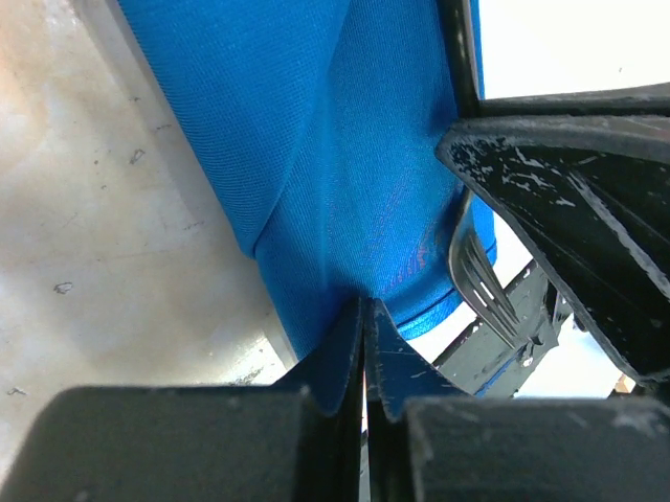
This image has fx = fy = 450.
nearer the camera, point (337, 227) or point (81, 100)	point (81, 100)
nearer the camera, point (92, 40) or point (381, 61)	point (92, 40)
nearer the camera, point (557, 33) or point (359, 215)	point (359, 215)
